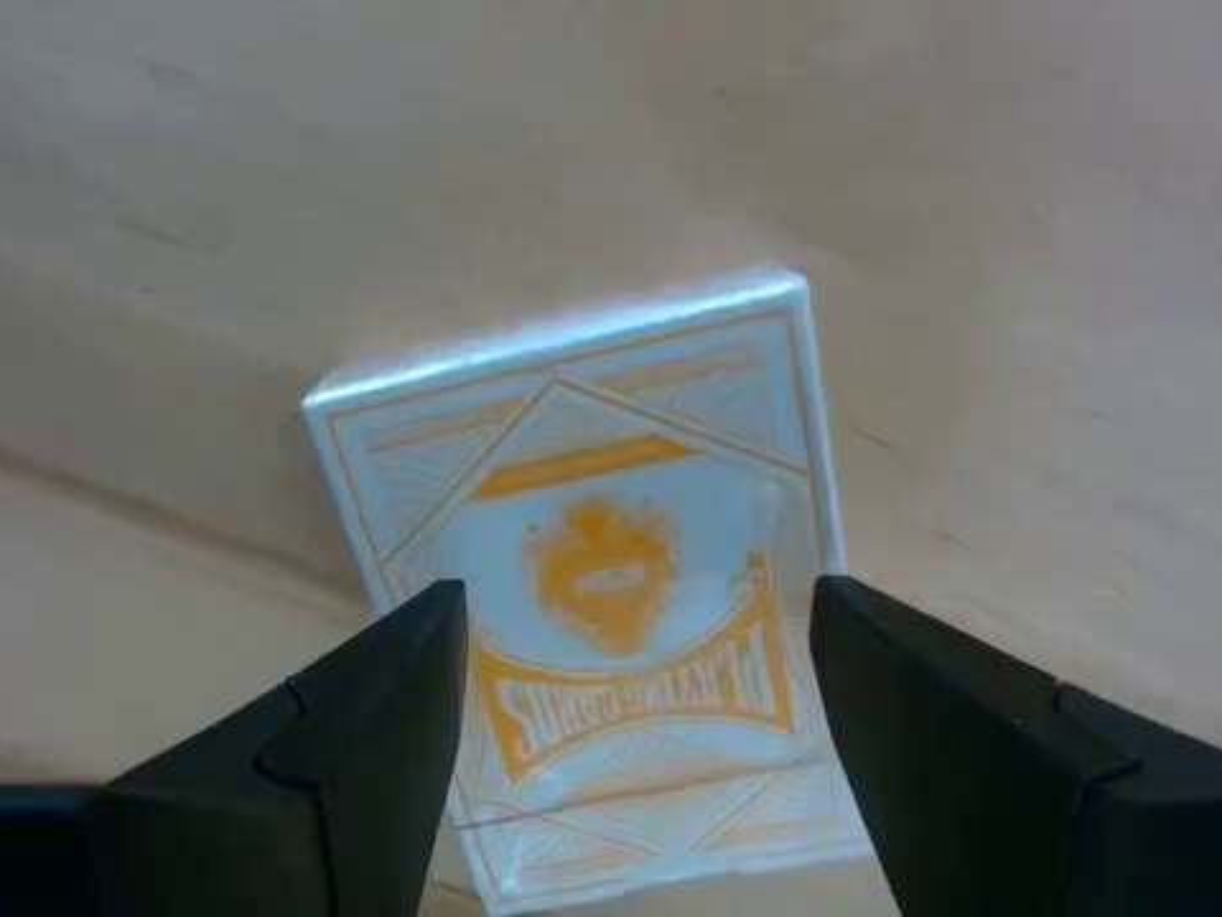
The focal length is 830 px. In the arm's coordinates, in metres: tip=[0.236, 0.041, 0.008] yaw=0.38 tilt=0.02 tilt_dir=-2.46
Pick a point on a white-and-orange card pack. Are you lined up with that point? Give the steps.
White-and-orange card pack: at (576, 459)
Spot straight below the gripper: (641, 576)
Gap right in the image ≈ -0.009 m
Gap up in the image ≈ 0.019 m
Image right, in the arm's axes = (cos(yaw), sin(yaw)) = (cos(0.38), sin(0.38)) = (0.929, 0.371)
Image up, in the arm's axes = (-sin(yaw), cos(yaw)) = (-0.371, 0.929)
Move = gap right * image right + gap up * image up = -0.009 * (0.929, 0.371) + 0.019 * (-0.371, 0.929) = (-0.015, 0.014) m
Target = tip + move = (0.236, 0.041) + (-0.015, 0.014) = (0.221, 0.055) m
Length of the move = sqrt((-0.015)^2 + 0.014^2) = 0.021 m
Lined up (within 0.02 m)? 0.021 >= 0.02, so no
